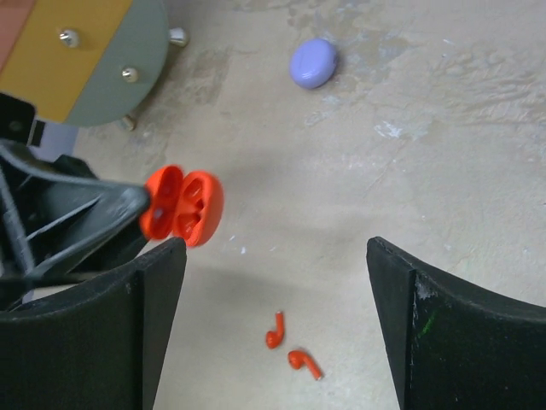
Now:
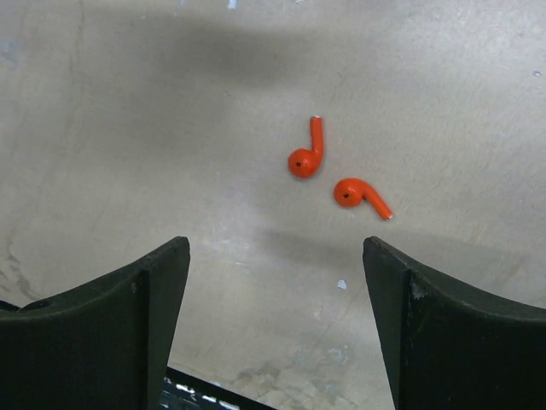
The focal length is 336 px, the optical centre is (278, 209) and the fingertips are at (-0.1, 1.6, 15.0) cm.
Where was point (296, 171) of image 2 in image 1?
[269, 343]
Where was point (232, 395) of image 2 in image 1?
out of view
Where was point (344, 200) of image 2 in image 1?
[290, 363]
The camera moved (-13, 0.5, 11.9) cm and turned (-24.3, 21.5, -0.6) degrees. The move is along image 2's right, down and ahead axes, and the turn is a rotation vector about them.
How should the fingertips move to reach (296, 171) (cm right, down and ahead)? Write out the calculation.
Same point in image 1: (269, 343)
Lens distortion: small
With the camera's turn undone = (269, 343) rotated by (24.3, -21.5, 0.6) degrees = (138, 196)
Shift in x = 138 - 296 = -158 px
Pixels from centre = 138 - 278 = -140 px
Depth = (focal length × move right - pixels from centre × move ahead) / shift = (336 × (-13) - (-140) × 11.9) / (-158) = (-4368 - (-1666)) / (-158) = -2702 / (-158) = 17.1 cm
Right of the camera = (x - centre x) × depth / focal length = (296 - 278) × 17.1 / 336 = 0.9 cm
Down from the camera = (y - centre y) × depth / focal length = (171 - 209) × 17.1 / 336 = -1.9 cm
Offset = (right, down, depth) - fingertips = (0.9, -1.9, 17.1) - (-0.1, 1.6, 15.0) = (1.0, -3.5, 2.1) cm
Between the fingers? no
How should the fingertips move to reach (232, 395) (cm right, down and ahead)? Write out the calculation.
Same point in image 1: out of view, so can't triangulate
Depth ≈ 22.0 cm
Right of the camera ≈ -3.1 cm
Down from the camera ≈ 12.3 cm
Offset = (right, down, depth) - fingertips = (-3.1, 12.3, 22.0) - (-0.1, 1.6, 15.0) = (-3.0, 10.7, 7.0) cm
Between the fingers? no
